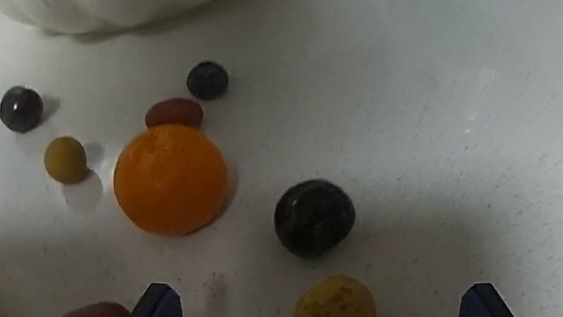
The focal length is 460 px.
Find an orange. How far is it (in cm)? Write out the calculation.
Location: (170, 176)
Endpoints: (140, 134), (202, 227)
Span in pixels = √((202 - 140)² + (227 - 134)²) = 112 px
True span ≈ 4.3 cm
Depth = focal length × true span / span in pixels = 460 × 4.3 / 112 = 17.7 cm
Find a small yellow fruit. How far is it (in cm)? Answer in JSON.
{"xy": [332, 315], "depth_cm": 13.3}
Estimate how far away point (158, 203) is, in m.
0.16
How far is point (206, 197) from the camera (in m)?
0.17
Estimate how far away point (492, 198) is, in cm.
18.6
